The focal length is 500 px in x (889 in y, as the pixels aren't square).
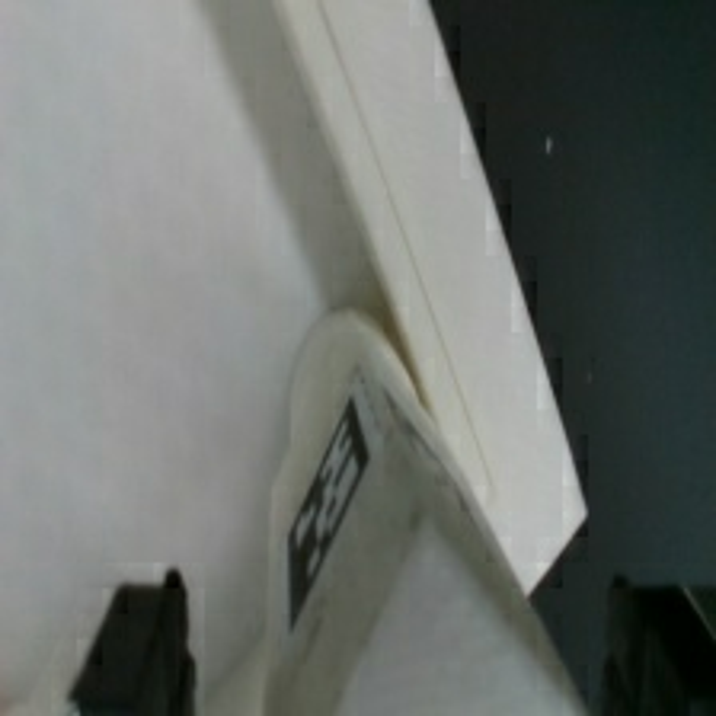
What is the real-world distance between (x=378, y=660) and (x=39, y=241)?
117 mm

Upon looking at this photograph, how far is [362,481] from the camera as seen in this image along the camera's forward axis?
0.260ft

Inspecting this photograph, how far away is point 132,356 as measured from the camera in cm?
13.9

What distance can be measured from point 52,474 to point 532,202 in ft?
0.47

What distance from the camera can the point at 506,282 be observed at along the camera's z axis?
0.12m

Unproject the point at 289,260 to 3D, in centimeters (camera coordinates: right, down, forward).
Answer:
(-2.1, -1.5, 14.3)

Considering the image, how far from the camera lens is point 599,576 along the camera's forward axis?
6.89 inches

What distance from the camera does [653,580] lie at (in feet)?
0.59

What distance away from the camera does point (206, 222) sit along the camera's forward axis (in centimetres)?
13.8

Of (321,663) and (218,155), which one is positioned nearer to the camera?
(321,663)

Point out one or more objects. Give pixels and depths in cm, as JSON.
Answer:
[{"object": "leg", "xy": [369, 513], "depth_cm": 7.4}]

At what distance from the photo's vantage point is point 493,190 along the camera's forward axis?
0.499 ft

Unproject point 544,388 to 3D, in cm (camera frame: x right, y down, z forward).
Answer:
(4.7, 0.5, 13.1)

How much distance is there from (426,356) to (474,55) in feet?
0.18

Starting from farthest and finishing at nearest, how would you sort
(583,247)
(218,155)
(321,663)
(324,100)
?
(583,247) → (218,155) → (324,100) → (321,663)

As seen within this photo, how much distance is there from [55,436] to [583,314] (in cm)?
15.7

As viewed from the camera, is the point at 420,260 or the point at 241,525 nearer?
the point at 420,260

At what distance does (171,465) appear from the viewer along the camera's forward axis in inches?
5.68
